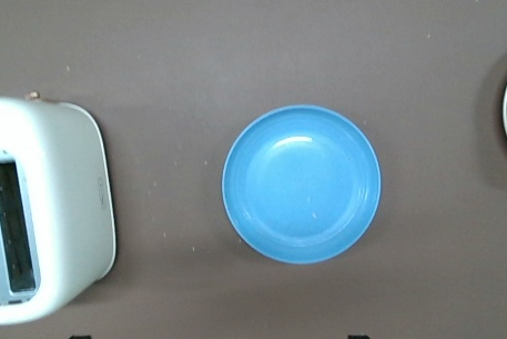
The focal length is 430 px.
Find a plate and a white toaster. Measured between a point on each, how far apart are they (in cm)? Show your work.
Plate: at (301, 170), depth: about 55.2 cm
White toaster: at (17, 199), depth: about 43.9 cm
Difference across the image: about 30.7 cm
Depth difference = 55.2 - 43.9 = 11.3 cm
Total distance = sqrt(difference across the image^2 + depth difference^2) = sqrt(30.7^2 + 11.3^2) = 32.7 cm
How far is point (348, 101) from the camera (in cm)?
55.0
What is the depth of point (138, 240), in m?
0.568
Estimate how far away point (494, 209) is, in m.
0.560
